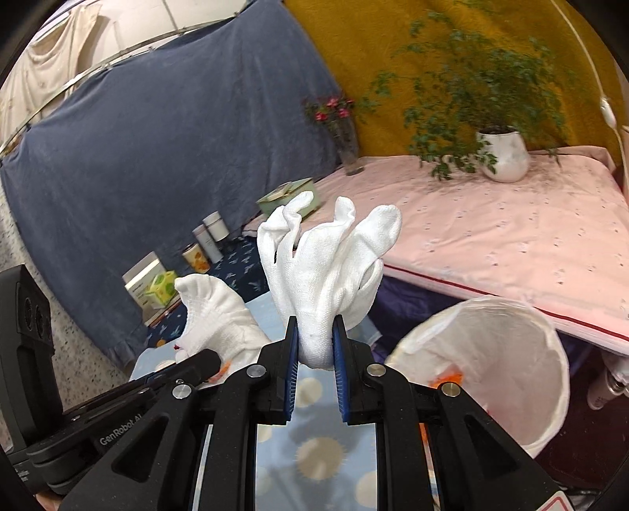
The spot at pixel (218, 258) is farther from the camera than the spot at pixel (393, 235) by 95.1 centimeters.
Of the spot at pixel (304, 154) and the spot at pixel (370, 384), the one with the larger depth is the spot at pixel (304, 154).
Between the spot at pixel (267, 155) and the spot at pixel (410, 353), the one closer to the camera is the spot at pixel (410, 353).
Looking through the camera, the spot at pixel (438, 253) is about 39.2 centimeters away.
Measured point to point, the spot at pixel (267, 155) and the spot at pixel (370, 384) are 119.6 centimeters apart.
